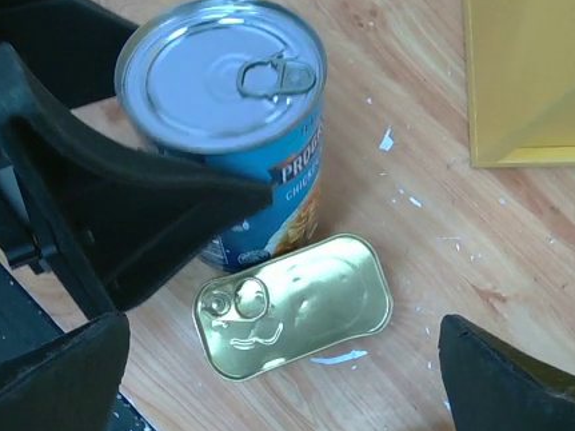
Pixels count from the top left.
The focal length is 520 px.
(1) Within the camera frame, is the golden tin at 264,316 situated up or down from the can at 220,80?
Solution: down
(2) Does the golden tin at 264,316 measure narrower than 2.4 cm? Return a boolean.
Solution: false
